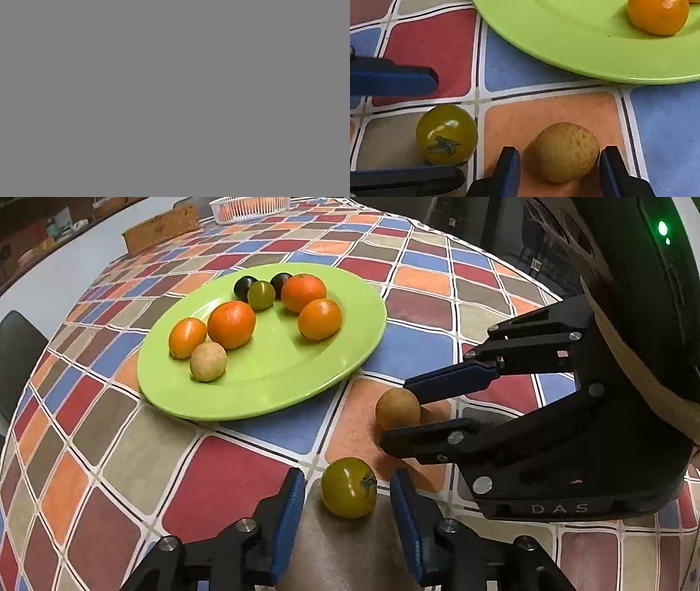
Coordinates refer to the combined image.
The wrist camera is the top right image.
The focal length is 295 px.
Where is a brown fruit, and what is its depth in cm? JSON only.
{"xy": [566, 152], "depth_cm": 11.4}
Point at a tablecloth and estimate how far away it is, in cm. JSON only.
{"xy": [694, 143], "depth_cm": 13.4}
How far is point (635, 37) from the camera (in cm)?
16.6
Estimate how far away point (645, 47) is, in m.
0.151
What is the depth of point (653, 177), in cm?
12.6
